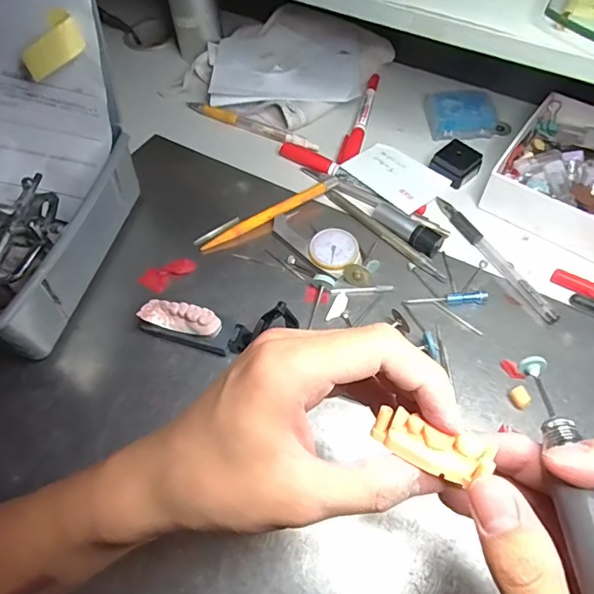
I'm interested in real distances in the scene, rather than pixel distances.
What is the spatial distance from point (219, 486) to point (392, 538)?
0.145 metres

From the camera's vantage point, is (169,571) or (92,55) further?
(92,55)

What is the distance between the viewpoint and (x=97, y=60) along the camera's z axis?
12.99 inches

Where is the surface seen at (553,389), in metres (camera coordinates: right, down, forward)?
(0.169, 0.061, 0.315)

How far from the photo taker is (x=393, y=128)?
18.07 inches

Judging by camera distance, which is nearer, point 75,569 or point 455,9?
point 75,569

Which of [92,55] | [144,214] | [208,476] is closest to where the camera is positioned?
[208,476]

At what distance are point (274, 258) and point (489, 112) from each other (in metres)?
0.246

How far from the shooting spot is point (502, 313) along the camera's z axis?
34.8 centimetres

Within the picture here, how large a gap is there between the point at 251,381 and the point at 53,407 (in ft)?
0.682

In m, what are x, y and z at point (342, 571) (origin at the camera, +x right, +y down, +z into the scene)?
(0.025, 0.150, 0.263)

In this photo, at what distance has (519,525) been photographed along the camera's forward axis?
0.513 ft

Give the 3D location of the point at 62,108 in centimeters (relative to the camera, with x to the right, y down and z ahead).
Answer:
(-17.7, -14.3, 36.2)

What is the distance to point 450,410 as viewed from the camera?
0.560ft

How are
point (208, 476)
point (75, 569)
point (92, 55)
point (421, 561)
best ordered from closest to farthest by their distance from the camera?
point (208, 476) < point (75, 569) < point (421, 561) < point (92, 55)

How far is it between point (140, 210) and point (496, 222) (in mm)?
298

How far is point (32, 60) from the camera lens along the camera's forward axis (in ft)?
1.066

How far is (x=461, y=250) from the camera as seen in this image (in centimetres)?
37.8

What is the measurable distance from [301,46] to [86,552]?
1.564 feet

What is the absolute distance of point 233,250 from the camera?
1.261 feet

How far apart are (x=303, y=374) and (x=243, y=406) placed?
0.024 metres

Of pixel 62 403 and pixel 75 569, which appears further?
pixel 62 403

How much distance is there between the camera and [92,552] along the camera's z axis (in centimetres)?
19.1
